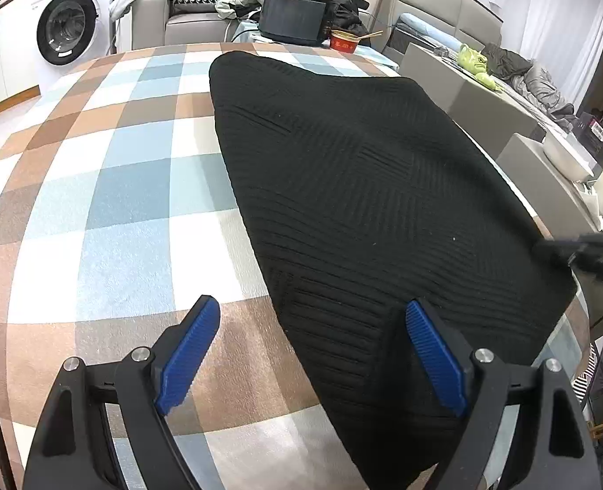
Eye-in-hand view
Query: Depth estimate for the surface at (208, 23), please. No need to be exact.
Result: 1.04 metres
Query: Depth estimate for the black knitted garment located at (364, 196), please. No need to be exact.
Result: 0.17 metres
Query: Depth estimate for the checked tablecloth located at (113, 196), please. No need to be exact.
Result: 0.16 metres
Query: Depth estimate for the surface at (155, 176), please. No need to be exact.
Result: 0.18 metres
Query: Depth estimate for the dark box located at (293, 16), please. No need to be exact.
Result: 0.71 metres
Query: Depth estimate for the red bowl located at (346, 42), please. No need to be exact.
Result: 0.82 metres
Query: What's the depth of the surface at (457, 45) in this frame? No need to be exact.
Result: 1.81 metres
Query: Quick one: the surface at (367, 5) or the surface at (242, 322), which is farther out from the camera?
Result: The surface at (367, 5)
